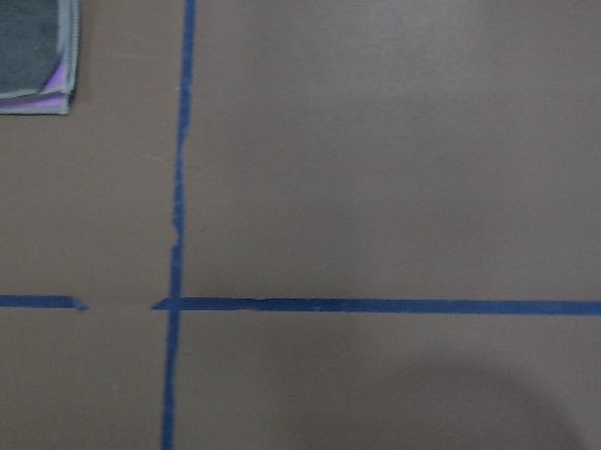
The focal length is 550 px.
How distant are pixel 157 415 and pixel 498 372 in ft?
0.853

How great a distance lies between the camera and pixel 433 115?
0.421 metres

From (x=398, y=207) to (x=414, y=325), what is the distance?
89 mm

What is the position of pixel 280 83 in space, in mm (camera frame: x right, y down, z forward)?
(-16, -114, 439)

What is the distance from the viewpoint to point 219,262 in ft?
1.422

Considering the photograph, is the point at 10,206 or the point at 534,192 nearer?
the point at 534,192

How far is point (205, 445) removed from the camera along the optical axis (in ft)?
1.385

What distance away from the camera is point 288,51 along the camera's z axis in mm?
441

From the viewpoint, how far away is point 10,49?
18.26 inches

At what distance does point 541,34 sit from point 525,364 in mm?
247

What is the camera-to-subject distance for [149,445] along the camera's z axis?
0.428 meters

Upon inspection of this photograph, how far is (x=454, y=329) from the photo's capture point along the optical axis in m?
0.406

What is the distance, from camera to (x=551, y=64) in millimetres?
413

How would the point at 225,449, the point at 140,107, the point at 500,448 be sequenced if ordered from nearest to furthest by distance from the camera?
the point at 500,448, the point at 225,449, the point at 140,107

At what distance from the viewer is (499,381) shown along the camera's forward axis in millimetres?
399

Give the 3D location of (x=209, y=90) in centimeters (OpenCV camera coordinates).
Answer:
(-7.5, -11.0, 44.7)

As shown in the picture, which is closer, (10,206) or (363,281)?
(363,281)

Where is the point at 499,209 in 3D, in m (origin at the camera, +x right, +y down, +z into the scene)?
(0.148, -0.012, 0.409)

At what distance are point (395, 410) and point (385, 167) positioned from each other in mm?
182

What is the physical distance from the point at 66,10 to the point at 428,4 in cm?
30.1

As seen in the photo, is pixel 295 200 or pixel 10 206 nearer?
pixel 295 200

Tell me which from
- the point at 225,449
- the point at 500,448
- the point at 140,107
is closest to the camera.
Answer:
the point at 500,448

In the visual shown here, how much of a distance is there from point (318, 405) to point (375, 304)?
87mm
